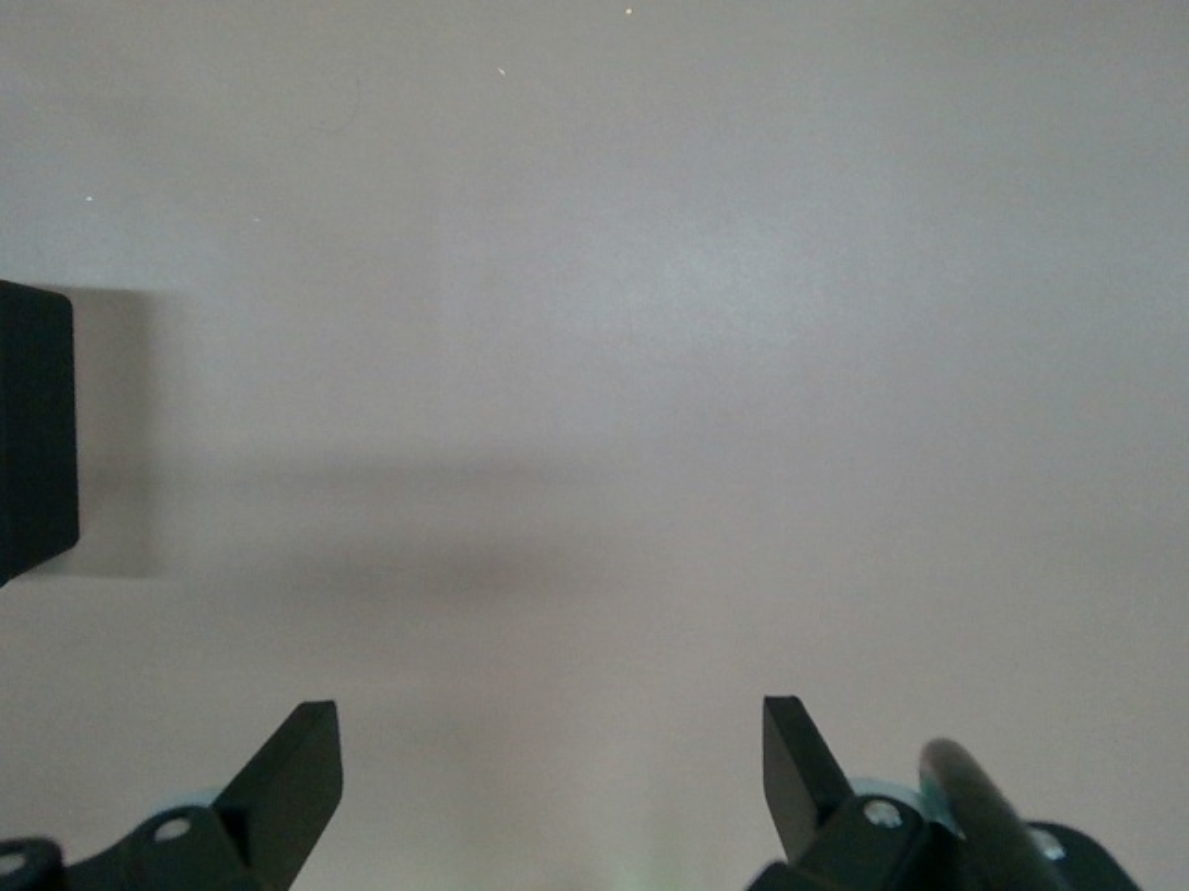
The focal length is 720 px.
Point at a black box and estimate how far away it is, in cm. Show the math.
Location: (39, 437)
Edges: (39, 290), (39, 561)
Apparent span = 561 - 290 = 271 px
Real span ≈ 21.6 cm
Depth = focal length * real span / apparent span = 720 * 21.6 / 271 = 57.4 cm
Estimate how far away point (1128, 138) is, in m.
0.608
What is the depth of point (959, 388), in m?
0.634
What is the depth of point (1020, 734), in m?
0.677
